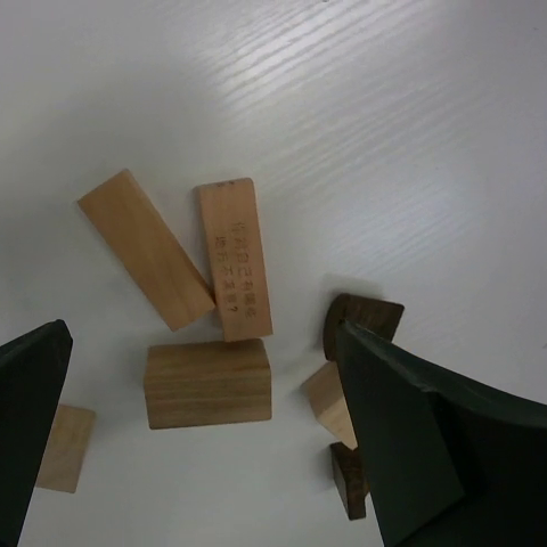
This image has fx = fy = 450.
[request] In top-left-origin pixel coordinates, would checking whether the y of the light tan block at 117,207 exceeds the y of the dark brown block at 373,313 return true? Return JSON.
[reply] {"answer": "no"}
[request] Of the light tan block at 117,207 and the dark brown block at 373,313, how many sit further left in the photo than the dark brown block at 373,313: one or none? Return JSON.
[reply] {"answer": "one"}
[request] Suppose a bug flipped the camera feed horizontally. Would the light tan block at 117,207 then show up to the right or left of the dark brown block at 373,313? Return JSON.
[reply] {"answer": "right"}
